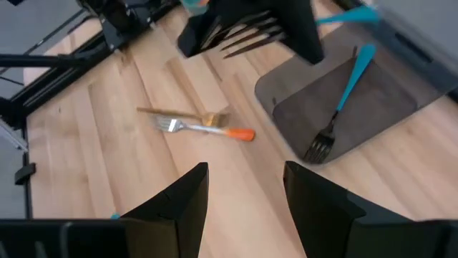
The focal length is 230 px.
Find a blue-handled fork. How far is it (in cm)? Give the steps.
Pixel: (318, 150)
Edges: (312, 163), (371, 44)
Apparent size = sqrt((371 - 312)^2 + (163 - 44)^2) = 133 px
True size: about 19.2 cm
Distance = focal length * true size / apparent size = 230 * 19.2 / 133 = 33.2 cm
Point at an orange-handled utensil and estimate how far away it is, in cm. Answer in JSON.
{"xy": [170, 125], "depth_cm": 43.1}
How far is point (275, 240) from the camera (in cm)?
31.3
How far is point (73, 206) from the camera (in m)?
0.449
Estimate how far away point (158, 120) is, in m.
0.447
